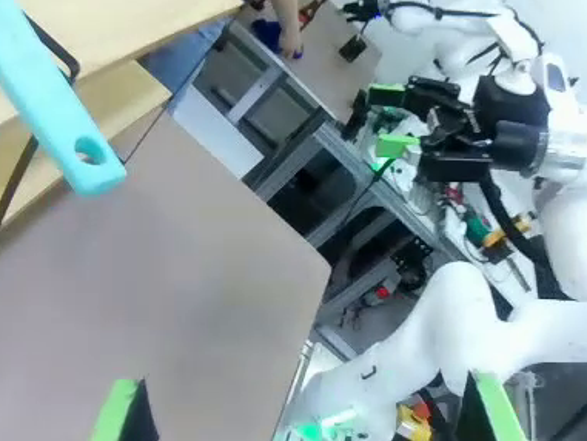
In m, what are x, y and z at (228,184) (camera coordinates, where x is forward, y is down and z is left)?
(1.042, -0.068, 0.121)

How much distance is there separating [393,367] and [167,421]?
0.434 m

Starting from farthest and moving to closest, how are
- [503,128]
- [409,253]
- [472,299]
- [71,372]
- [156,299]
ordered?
[409,253], [472,299], [156,299], [71,372], [503,128]

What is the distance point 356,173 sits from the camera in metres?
1.938

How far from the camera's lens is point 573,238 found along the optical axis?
0.556 metres

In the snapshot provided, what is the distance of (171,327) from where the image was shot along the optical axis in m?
0.753

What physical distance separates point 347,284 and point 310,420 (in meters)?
1.394

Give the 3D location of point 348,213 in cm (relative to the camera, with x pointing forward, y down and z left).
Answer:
(201.8, -2.6, -20.0)

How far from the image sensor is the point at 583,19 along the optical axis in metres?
2.783

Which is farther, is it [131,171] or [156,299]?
[131,171]

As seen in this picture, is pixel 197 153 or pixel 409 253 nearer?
pixel 197 153

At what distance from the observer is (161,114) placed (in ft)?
3.362

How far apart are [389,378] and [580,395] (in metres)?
2.657

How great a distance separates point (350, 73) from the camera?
2.182m

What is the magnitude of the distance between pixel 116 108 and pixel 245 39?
114.5 centimetres

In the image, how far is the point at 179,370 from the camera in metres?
0.718

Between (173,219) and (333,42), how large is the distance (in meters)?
1.616

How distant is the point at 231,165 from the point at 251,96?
0.294 metres

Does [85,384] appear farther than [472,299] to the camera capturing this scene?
No

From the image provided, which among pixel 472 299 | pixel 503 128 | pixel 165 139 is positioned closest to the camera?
pixel 503 128

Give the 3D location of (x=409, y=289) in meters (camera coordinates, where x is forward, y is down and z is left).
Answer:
(3.051, 0.379, -0.642)

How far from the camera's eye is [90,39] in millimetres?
421

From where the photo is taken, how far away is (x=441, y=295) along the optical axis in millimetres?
912
